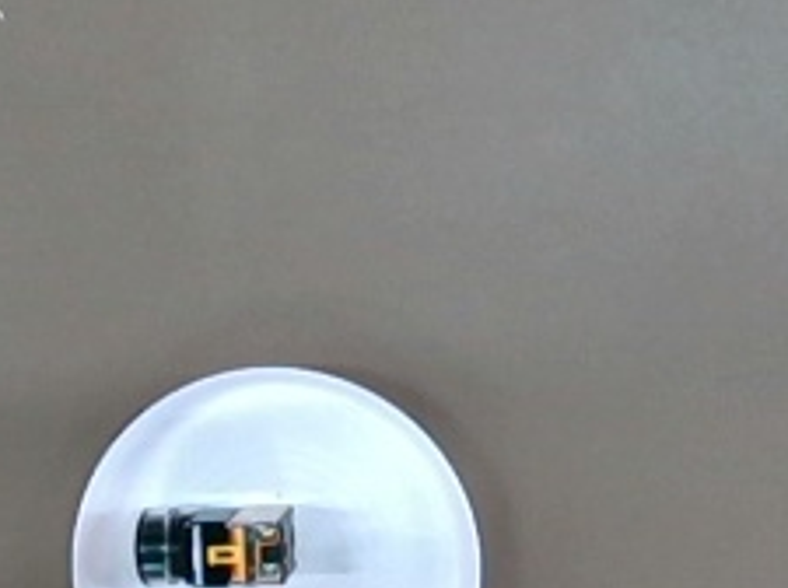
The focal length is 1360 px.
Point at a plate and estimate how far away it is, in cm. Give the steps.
Position in the image: (306, 442)
Edges: (75, 567), (478, 567)
Span in the image = 478 - 75 = 403 px
Physical span ≈ 18.3 cm
Distance from the camera = focal length * physical span / span in the image = 1360 * 18.3 / 403 = 61.8 cm
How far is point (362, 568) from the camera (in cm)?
62.3
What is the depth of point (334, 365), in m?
0.617
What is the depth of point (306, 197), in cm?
60.9
